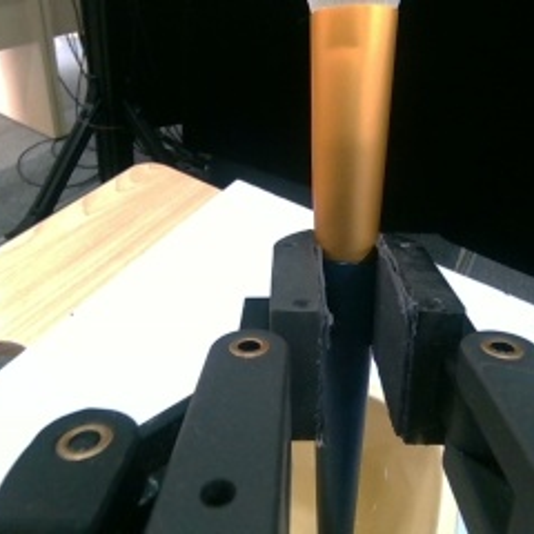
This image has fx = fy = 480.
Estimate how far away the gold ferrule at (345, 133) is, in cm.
8.4
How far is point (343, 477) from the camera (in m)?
0.11
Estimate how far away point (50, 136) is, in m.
1.66
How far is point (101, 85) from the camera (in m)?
1.24
